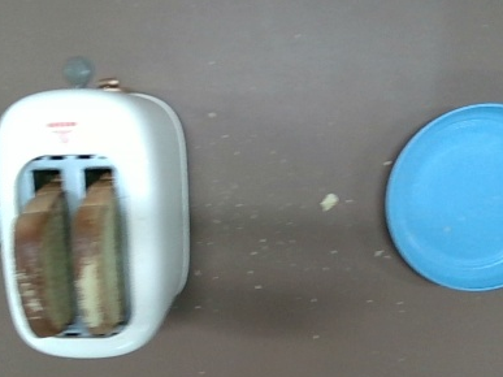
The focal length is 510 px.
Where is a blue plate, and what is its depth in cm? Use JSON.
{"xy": [484, 189], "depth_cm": 53.8}
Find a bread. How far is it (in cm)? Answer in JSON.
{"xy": [42, 225], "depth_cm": 35.0}
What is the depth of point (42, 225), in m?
0.35
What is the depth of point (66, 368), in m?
0.59
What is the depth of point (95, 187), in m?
0.39
